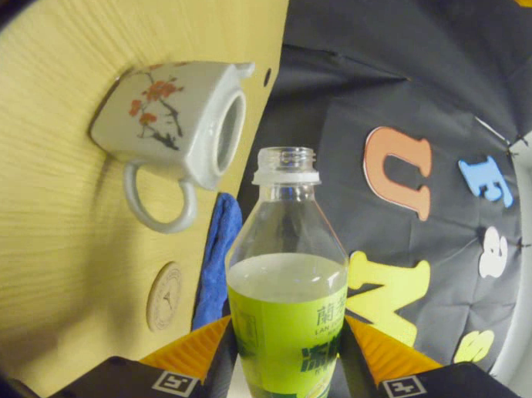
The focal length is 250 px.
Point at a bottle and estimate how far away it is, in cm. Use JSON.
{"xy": [287, 260], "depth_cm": 9.9}
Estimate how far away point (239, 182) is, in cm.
67.3
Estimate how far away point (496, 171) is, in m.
1.055
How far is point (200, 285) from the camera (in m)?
0.414
